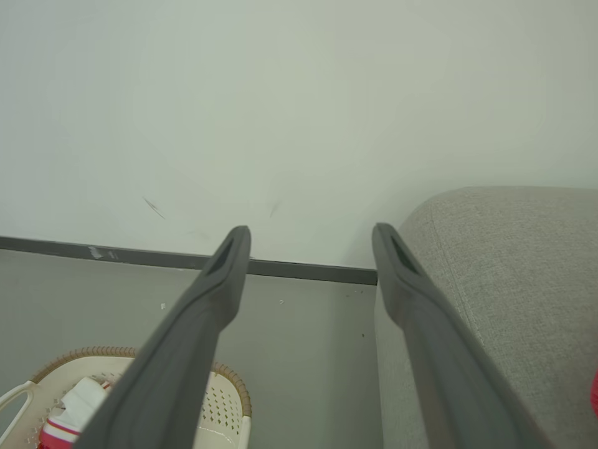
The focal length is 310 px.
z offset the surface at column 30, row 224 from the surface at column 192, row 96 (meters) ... 0.246
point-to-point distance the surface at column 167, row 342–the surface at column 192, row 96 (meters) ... 0.468
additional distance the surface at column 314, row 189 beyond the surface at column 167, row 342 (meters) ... 0.469
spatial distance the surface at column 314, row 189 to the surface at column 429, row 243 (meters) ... 0.260
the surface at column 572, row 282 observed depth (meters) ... 0.220
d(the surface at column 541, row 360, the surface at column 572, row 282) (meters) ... 0.072
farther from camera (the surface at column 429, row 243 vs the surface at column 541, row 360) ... surface at column 429, row 243
